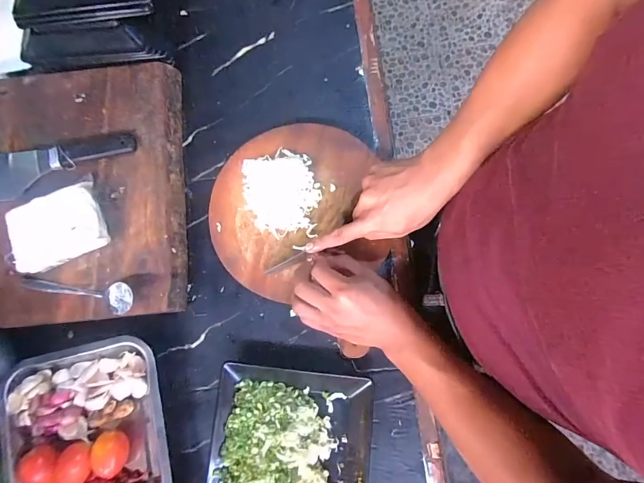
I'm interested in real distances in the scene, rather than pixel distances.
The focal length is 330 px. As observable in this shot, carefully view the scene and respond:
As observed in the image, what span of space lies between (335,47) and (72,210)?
0.452 metres

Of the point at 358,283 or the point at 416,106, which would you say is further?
the point at 416,106

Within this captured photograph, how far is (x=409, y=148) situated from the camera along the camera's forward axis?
4.422 ft

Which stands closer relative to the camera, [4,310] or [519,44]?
[519,44]

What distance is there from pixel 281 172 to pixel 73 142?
1.010ft

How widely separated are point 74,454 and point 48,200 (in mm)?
330

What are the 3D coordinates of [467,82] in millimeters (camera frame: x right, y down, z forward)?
(596, -650, 1362)

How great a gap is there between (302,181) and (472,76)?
1.258 m

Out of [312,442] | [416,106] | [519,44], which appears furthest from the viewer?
[416,106]

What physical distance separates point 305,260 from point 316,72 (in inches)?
11.66

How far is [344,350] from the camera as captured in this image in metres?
0.442

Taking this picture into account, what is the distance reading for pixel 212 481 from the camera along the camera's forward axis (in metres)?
0.415

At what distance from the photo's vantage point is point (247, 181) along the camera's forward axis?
0.479 meters

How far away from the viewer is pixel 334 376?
1.406 ft

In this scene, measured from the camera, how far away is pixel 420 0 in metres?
1.437

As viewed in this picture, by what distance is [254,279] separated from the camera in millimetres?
457

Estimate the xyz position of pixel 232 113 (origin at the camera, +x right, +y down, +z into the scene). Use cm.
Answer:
(-14.0, -20.1, 52.3)

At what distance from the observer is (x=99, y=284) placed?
0.450m

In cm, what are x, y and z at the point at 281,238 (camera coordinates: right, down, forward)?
(-5.7, -0.4, 46.5)

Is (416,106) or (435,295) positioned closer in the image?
(435,295)

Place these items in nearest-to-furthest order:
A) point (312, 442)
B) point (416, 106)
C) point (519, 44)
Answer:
point (519, 44)
point (312, 442)
point (416, 106)

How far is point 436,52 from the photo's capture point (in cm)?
139.5

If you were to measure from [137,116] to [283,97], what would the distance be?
0.716 ft
